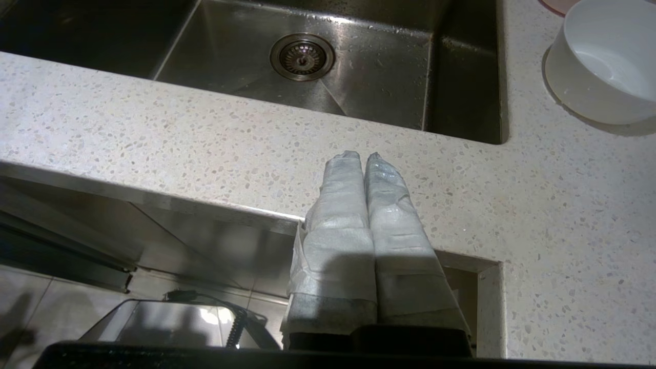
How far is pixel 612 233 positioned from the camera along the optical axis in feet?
0.79

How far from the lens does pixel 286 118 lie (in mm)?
274

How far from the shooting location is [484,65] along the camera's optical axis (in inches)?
14.22

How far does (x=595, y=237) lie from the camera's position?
0.24 m

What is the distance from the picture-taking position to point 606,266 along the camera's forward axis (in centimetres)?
22.9

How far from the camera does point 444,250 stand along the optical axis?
230mm

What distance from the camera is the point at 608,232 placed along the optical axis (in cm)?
24.0

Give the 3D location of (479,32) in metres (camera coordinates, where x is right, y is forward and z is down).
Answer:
(0.183, 0.398, -0.187)

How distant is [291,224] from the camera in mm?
243
